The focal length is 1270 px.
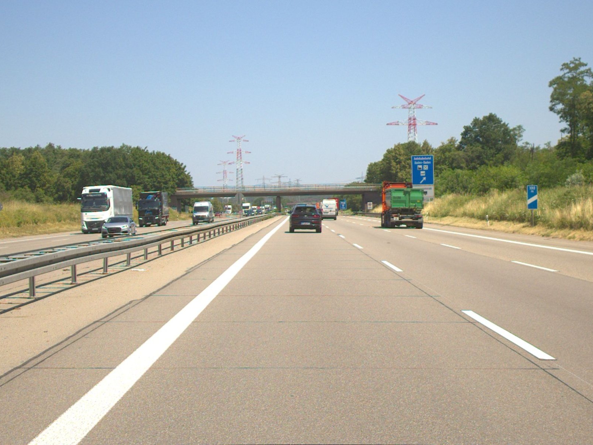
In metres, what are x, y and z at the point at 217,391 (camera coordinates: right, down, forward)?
(-0.65, 1.37, 10.42)

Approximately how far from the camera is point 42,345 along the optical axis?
13.8m

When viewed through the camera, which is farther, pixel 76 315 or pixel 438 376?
pixel 76 315

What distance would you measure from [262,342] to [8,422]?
5.54m

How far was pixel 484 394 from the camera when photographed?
10.3 meters

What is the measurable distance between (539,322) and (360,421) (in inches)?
324

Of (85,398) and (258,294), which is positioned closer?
(85,398)

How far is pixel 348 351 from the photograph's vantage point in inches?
523

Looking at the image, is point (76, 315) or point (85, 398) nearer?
point (85, 398)

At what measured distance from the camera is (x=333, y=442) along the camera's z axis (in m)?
8.22

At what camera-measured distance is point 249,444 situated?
8121 mm

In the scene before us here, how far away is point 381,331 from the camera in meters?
15.4

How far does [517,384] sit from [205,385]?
8.74ft

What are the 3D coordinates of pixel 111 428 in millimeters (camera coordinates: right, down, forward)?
(-1270, 1404, 8714)

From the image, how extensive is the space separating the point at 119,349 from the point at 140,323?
9.64 ft

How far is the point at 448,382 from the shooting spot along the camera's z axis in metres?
11.0

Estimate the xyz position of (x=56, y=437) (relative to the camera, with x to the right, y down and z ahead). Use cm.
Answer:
(-159, 141, 842)

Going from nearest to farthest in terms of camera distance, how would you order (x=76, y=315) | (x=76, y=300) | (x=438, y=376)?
(x=438, y=376) < (x=76, y=315) < (x=76, y=300)

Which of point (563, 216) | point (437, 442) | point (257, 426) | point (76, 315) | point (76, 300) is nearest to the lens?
point (437, 442)

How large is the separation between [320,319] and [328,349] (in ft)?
11.7

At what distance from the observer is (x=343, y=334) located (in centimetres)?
1523

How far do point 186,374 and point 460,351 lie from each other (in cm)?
342

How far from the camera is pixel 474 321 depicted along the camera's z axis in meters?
17.0
